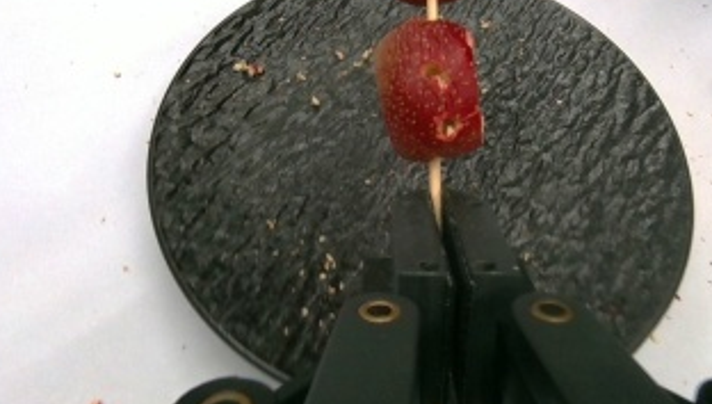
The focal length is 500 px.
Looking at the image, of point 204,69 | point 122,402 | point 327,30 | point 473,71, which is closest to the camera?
point 473,71

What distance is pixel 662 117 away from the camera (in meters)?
0.20

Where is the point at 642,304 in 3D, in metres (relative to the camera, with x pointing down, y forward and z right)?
(0.035, 0.163, 0.098)

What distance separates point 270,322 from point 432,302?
0.09m

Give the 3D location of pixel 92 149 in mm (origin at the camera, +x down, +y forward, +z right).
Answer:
(-22, 213, -110)

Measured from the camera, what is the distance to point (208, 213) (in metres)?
0.18

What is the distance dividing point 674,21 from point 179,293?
0.29 metres

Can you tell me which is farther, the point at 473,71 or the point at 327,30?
the point at 327,30

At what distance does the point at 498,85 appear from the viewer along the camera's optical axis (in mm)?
223

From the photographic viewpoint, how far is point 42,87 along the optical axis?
229mm

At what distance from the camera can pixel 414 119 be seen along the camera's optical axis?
0.10 meters

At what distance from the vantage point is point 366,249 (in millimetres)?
182

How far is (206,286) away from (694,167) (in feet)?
0.70

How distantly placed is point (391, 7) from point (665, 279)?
167 mm

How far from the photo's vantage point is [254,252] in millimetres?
176

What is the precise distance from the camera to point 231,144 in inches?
7.77

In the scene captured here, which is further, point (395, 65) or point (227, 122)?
point (227, 122)

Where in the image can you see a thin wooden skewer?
(432, 174)
